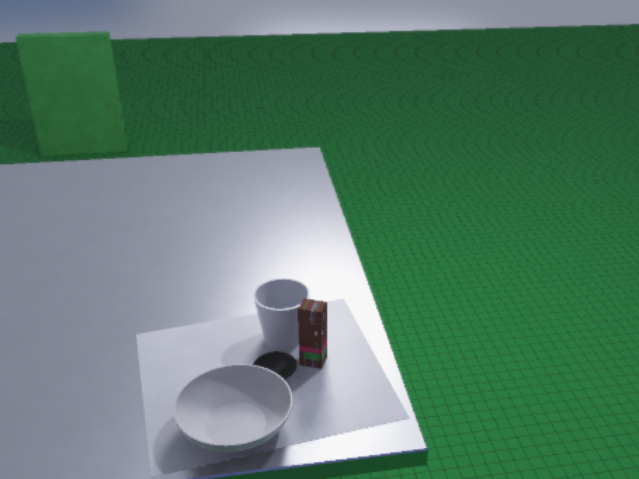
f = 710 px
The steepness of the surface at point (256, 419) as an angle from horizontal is 0 degrees.
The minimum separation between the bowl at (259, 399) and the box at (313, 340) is 6 cm.
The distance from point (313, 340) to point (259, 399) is 11 cm.
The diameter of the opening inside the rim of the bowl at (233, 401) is 14 cm.
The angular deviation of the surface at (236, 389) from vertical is 54 degrees.
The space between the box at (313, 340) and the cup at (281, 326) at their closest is 1 cm.
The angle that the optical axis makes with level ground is 30 degrees.
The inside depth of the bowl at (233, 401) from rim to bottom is 4 cm.
